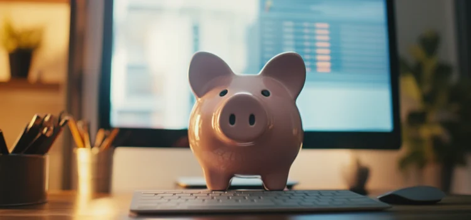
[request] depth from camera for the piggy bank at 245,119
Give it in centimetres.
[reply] Around 77.0 centimetres.
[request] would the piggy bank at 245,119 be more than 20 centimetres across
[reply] No.
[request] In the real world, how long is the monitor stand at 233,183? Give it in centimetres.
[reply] I'd put the monitor stand at 233,183 at 19.0 centimetres.
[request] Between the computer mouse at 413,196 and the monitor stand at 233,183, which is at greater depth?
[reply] The monitor stand lies farther out.
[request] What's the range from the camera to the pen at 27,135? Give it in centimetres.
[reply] Roughly 83.7 centimetres.
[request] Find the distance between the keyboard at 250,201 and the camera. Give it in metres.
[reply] 0.719 metres, roughly.
